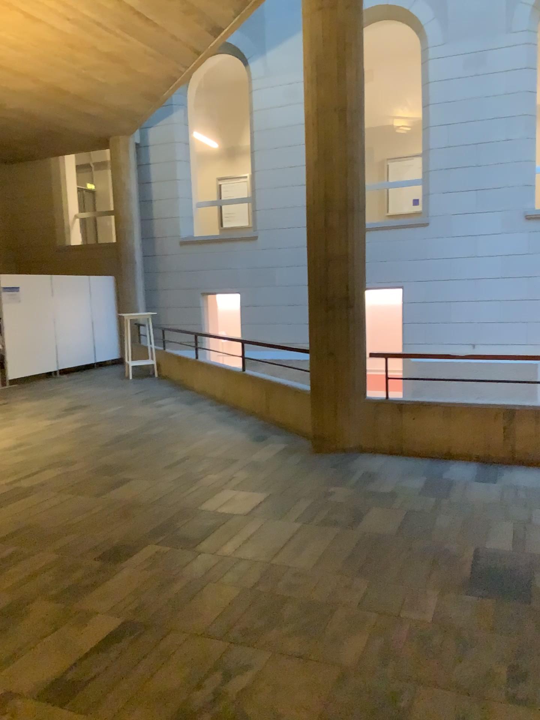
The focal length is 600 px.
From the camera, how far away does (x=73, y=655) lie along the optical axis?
257cm

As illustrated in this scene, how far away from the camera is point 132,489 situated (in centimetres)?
467

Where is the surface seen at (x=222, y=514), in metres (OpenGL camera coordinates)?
(-0.32, -1.12, -4.11)

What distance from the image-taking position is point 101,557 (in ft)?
11.5

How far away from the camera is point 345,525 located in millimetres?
3848

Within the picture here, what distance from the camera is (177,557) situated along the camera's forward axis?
3479mm

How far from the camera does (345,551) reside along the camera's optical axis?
3479mm

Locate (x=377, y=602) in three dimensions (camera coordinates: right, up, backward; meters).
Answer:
(0.53, -1.22, -2.92)

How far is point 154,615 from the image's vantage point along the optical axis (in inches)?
112

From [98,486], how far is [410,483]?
8.04 ft

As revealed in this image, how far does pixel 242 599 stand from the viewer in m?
2.98

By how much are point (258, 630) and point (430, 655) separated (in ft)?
2.46

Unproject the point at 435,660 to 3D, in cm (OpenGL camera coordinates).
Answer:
(69, -127, -246)

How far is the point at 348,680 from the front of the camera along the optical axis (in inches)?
92.7
